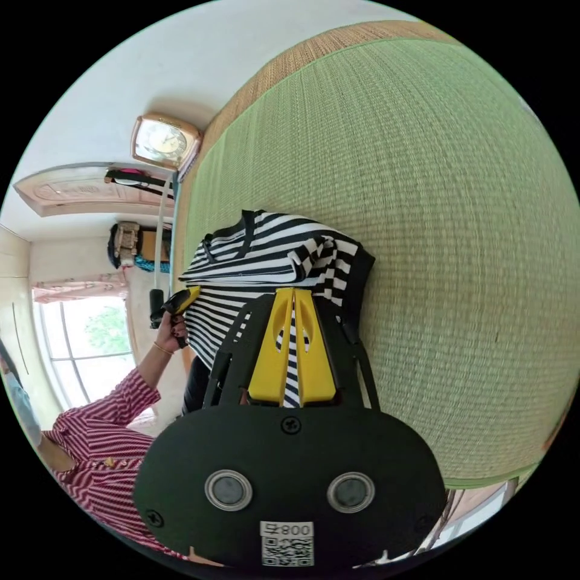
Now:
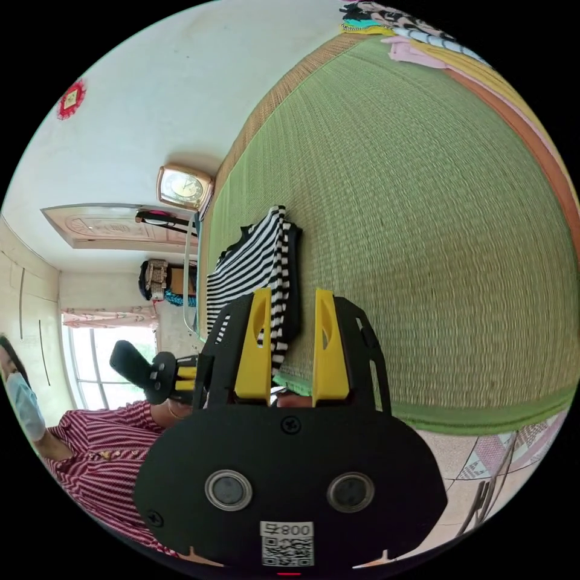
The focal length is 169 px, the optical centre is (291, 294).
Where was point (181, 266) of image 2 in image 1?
[153, 229]
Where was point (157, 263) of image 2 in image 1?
[127, 226]
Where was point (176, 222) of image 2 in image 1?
[151, 182]
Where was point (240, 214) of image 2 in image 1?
[240, 191]
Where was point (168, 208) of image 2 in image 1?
[143, 166]
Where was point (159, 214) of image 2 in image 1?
[131, 172]
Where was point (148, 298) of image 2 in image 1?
[117, 266]
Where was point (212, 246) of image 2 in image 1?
[192, 219]
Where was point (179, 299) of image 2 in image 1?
[150, 265]
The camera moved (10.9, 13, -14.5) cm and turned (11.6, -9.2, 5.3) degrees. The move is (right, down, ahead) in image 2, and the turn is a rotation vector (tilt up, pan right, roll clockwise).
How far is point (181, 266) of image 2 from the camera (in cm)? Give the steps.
In image 1: (153, 229)
Lens distortion: too large to triangulate
Depth ≈ 278.8 cm
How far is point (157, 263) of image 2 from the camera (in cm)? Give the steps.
In image 1: (127, 226)
Lens distortion: too large to triangulate
Depth ≈ 238.6 cm
